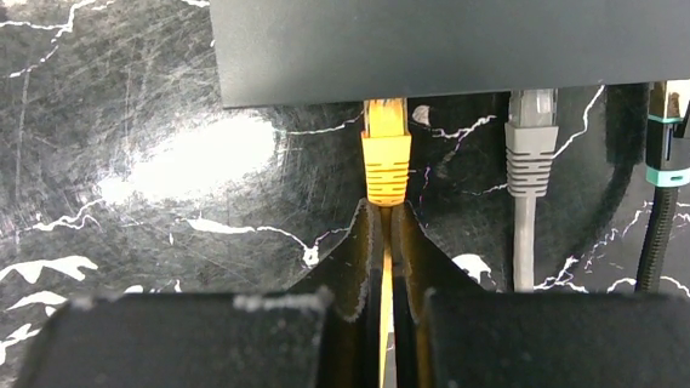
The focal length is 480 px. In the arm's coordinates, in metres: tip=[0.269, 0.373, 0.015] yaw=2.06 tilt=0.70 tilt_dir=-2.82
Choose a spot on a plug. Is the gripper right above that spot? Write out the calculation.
Plug: at (386, 161)
Spot straight below the gripper: (387, 210)
Offset right in the picture ~ -0.001 m
Offset up in the picture ~ 0.017 m
Picture right, in the arm's axes = (cos(yaw), sin(yaw)) = (cos(2.06), sin(2.06)) = (-0.470, 0.883)
Picture up, in the arm's axes = (-sin(yaw), cos(yaw)) = (-0.883, -0.470)
Move = offset right * picture right + offset up * picture up = -0.001 * (-0.470, 0.883) + 0.017 * (-0.883, -0.470) = (-0.015, -0.009) m
New position = tip + move = (0.269, 0.373) + (-0.015, -0.009) = (0.254, 0.364) m
Distance to move = sqrt((-0.015)**2 + (-0.009)**2) = 0.017 m
Lined up (within 0.02 m)? 0.017 < 0.02, so yes
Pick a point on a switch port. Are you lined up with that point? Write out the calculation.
Switch port: at (387, 92)
Spot straight below the gripper: (387, 210)
Offset right in the picture ~ -0.003 m
Offset up in the picture ~ 0.038 m
Picture right, in the arm's axes = (cos(yaw), sin(yaw)) = (cos(2.06), sin(2.06)) = (-0.470, 0.883)
Picture up, in the arm's axes = (-sin(yaw), cos(yaw)) = (-0.883, -0.470)
Move = offset right * picture right + offset up * picture up = -0.003 * (-0.470, 0.883) + 0.038 * (-0.883, -0.470) = (-0.032, -0.021) m
New position = tip + move = (0.269, 0.373) + (-0.032, -0.021) = (0.237, 0.352) m
Distance to move = sqrt((-0.032)**2 + (-0.021)**2) = 0.038 m
Lined up (within 0.02 m)? 0.038 >= 0.02, so no
